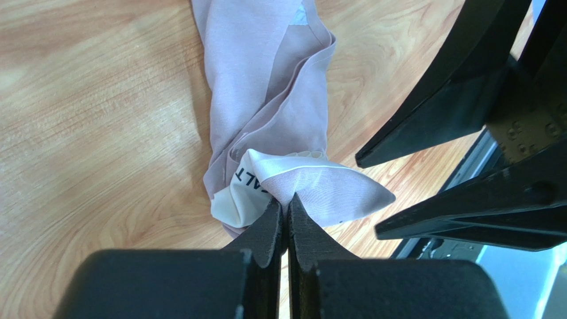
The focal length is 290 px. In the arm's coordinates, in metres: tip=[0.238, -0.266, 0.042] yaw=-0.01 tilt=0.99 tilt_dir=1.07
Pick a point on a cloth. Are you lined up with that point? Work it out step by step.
Cloth: pixel (268, 40)
Where the gripper would land if lowered straight down: (252, 190)
Gap right in the picture: about 0.002 m
Gap up in the picture: about 0.088 m
Picture right, in the arm's axes = (cos(yaw), sin(yaw)) = (cos(-0.01), sin(-0.01)) = (1.000, -0.010)
Picture up, in the arm's axes = (-sin(yaw), cos(yaw)) = (0.010, 1.000)
Move = gap right * picture right + gap up * picture up = 0.002 * (1.000, -0.010) + 0.088 * (0.010, 1.000) = (0.003, 0.088) m
Target = tip + move = (0.238, -0.266) + (0.003, 0.088) = (0.241, -0.178) m
Length of the move = sqrt(0.003^2 + 0.088^2) = 0.088 m
Lined up (within 0.02 m)? 0.088 >= 0.02, so no
